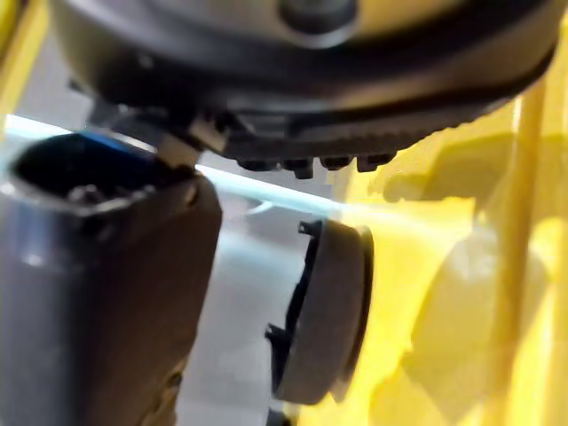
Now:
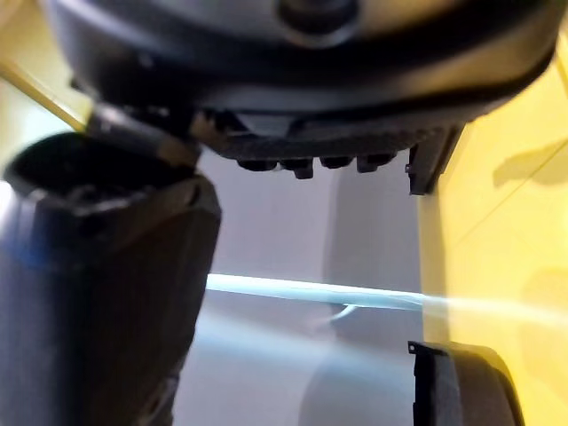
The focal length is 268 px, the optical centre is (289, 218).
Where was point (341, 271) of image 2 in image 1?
hidden
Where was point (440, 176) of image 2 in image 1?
hidden
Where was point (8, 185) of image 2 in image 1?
on the gripper
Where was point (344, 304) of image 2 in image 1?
[259, 201]
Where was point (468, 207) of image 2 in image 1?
hidden
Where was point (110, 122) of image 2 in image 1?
moved
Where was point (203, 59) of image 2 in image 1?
on the gripper
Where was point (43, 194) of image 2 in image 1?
on the gripper
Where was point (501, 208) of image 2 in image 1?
hidden
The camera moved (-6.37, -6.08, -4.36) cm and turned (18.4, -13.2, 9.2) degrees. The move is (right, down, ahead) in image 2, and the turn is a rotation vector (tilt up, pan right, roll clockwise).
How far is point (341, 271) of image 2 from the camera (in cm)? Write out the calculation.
Match in image 1: hidden, so can't triangulate
Depth by eye: about 91.3 cm
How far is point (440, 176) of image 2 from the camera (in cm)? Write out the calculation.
Match in image 1: hidden, so can't triangulate
Depth by eye: about 43.0 cm
